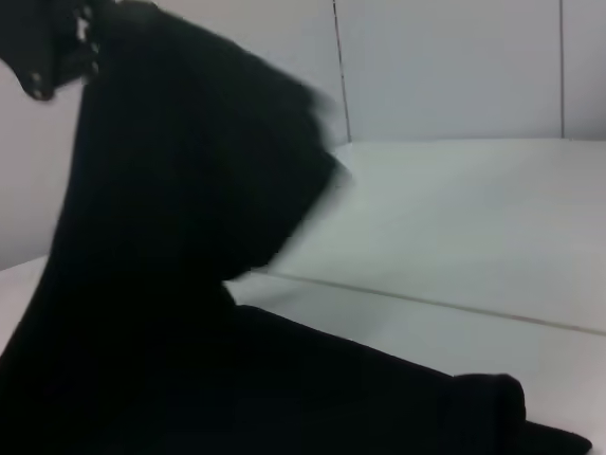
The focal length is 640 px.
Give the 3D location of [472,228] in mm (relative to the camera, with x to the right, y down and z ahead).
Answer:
(172, 1, 653)

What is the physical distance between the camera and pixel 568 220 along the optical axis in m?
0.628

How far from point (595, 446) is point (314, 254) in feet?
1.234

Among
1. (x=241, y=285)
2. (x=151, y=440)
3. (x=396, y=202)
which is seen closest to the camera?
(x=151, y=440)

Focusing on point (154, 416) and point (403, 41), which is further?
point (403, 41)

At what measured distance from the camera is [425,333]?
1.458ft

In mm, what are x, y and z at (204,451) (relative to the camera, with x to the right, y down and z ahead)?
(-54, 122, 350)

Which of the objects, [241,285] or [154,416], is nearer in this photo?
[154,416]

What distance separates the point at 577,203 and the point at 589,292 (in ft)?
0.775

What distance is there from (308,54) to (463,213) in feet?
1.845

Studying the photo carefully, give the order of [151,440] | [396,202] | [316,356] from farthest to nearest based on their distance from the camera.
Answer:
[396,202] > [316,356] > [151,440]

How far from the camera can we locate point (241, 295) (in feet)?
1.876

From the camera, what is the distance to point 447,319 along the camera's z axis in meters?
0.463

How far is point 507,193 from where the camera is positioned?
75.5 centimetres

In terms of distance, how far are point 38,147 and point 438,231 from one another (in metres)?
0.531

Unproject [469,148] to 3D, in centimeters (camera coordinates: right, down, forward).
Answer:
(26.6, -12.6, 103.2)

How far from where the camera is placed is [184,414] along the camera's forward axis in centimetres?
38.9

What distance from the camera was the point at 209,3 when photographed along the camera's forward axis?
100.2 cm

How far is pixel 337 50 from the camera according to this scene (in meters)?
1.205

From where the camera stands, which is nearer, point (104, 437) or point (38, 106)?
point (104, 437)

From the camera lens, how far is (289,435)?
13.81 inches

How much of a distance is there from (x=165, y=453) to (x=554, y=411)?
0.691 ft

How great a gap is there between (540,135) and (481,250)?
50.3cm
